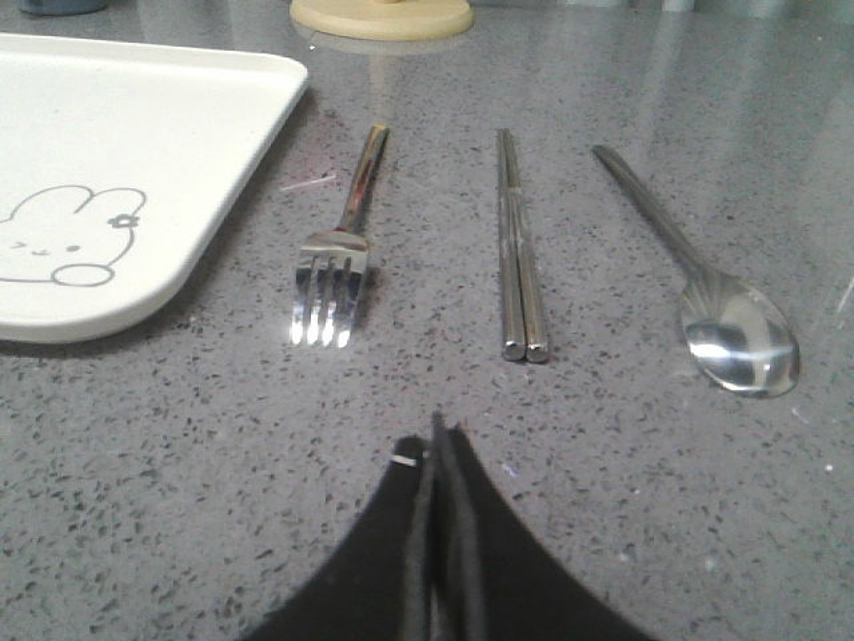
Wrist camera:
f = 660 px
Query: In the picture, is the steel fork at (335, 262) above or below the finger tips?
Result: The steel fork at (335, 262) appears above the finger tips in the picture.
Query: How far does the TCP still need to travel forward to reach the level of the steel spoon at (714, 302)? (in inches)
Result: It's 4.9 in.
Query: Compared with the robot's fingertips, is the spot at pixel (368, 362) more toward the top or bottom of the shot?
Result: The spot at pixel (368, 362) is closer to the top edge than the robot's fingertips.
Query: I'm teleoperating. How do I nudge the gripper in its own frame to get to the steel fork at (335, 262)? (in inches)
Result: I'd say 1.3 in to the left, 0.2 in up and 4.5 in forward.
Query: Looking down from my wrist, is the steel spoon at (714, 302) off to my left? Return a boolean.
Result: false
